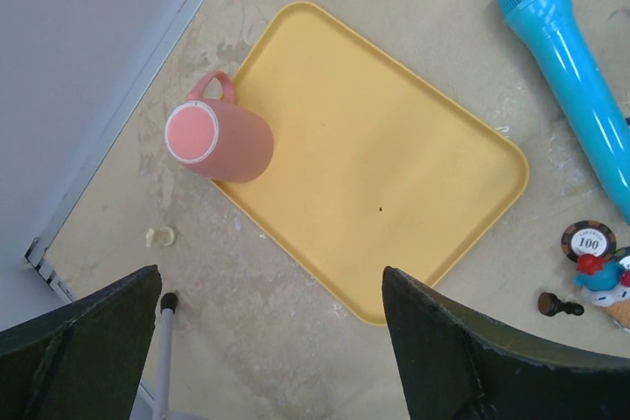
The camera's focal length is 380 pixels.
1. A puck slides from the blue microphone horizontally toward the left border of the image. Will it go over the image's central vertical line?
yes
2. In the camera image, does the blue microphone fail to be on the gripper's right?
no
